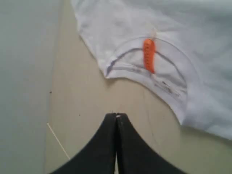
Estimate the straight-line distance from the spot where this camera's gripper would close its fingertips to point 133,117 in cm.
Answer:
19.9

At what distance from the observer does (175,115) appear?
247mm

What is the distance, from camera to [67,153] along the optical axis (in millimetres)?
541

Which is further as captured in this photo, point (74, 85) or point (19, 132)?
point (19, 132)

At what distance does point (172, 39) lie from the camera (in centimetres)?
24.3

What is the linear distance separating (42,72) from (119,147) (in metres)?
0.542

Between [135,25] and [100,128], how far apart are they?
9.35 inches

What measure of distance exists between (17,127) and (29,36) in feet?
1.008

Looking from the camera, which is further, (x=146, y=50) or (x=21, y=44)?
(x=21, y=44)

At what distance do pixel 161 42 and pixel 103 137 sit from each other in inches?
7.94

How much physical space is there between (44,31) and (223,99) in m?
0.491

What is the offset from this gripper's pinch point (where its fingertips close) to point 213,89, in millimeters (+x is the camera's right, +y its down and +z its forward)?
(111, -20, 86)

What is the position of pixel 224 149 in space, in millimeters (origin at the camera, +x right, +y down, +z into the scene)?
(122, 79, 202)

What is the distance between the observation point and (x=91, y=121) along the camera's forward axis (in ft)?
1.390

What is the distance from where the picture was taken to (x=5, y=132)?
1.886 ft

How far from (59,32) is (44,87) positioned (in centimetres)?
19.1

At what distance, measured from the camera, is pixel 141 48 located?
0.286 metres

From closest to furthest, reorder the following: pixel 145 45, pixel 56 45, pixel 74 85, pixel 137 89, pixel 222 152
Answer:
pixel 222 152, pixel 145 45, pixel 137 89, pixel 74 85, pixel 56 45

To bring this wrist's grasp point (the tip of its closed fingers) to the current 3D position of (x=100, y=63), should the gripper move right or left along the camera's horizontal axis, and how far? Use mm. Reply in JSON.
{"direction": "left", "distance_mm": 32}

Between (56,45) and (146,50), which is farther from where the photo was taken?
(56,45)

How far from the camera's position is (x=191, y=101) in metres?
0.219

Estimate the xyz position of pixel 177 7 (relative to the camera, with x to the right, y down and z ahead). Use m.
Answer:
(0.082, -0.094, 0.237)

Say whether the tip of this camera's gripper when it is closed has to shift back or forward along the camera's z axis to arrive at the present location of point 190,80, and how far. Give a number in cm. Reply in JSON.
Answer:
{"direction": "forward", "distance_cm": 10.6}

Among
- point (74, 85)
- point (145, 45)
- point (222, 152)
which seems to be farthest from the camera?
point (74, 85)

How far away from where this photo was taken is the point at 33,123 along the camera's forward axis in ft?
2.076

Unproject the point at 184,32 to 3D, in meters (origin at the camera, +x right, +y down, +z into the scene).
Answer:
(0.089, -0.060, 0.230)

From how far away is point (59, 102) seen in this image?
0.567m
